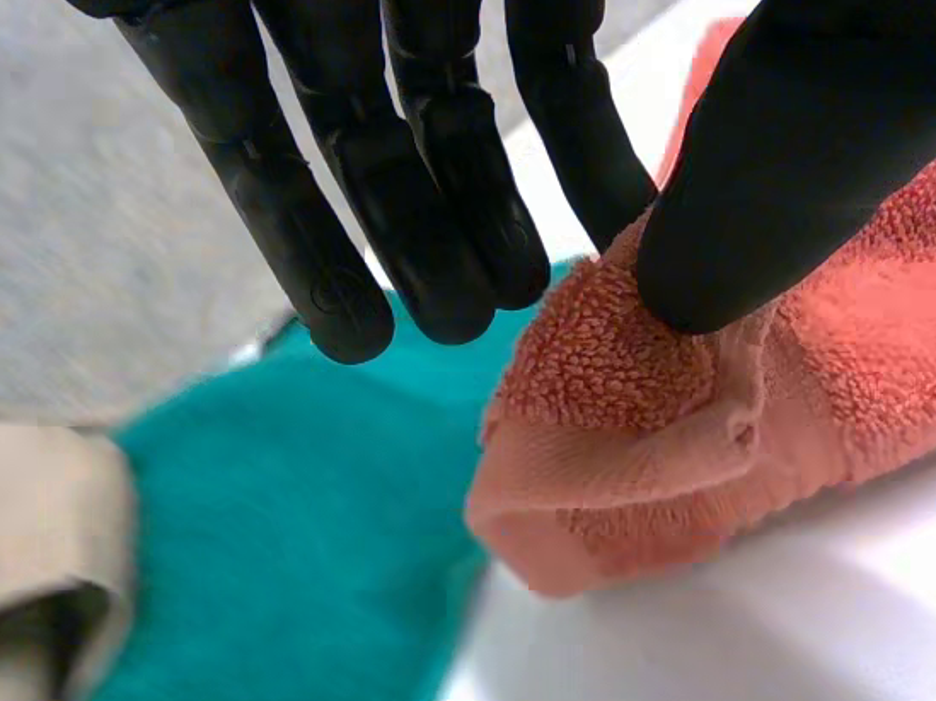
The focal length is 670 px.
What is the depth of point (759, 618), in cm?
15.8
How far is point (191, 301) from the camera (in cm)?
58.6
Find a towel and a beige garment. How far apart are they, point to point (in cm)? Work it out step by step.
Towel: at (311, 561), depth: about 20.9 cm
Beige garment: at (57, 485), depth: about 20.7 cm
Gap across the image: about 8.3 cm
Depth gap = 20.9 - 20.7 = 0.2 cm
Distance = sqrt(gap across the image^2 + depth gap^2) = sqrt(8.3^2 + 0.2^2) = 8.3 cm
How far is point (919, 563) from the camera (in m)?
0.150
